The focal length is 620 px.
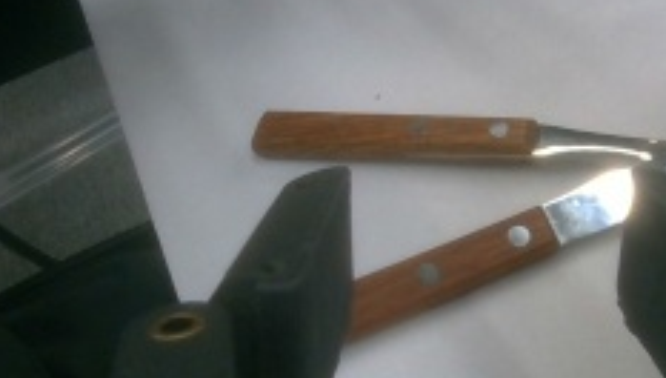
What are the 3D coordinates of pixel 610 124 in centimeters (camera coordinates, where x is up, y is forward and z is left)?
(2.1, 18.8, -8.9)

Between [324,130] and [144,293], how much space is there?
127 mm

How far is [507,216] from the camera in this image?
0.18 m

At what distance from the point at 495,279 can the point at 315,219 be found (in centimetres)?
10.0

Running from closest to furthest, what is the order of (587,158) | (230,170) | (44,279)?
1. (587,158)
2. (230,170)
3. (44,279)

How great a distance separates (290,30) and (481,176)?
11.7 centimetres

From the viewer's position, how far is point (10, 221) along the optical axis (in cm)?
126.8

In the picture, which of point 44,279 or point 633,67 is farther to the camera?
point 44,279

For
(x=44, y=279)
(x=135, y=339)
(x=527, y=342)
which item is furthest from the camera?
(x=44, y=279)

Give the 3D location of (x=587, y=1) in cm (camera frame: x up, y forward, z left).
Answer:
(7.1, 22.2, -9.6)

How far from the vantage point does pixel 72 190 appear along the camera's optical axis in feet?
4.16

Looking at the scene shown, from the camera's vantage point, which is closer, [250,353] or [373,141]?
[250,353]

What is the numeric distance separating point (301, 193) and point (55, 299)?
25.8 cm

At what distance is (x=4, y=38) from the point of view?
1284 millimetres

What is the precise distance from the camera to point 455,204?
0.622 feet

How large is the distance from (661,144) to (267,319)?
146 millimetres

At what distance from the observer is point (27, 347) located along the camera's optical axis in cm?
25.9

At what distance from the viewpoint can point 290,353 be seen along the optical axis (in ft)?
0.24

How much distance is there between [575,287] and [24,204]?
4.249 feet

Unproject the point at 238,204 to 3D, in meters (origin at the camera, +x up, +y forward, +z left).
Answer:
(-0.005, 0.219, 0.031)

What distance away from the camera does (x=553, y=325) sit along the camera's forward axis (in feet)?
0.52

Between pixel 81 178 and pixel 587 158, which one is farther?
pixel 81 178

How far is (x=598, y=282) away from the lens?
0.525 feet
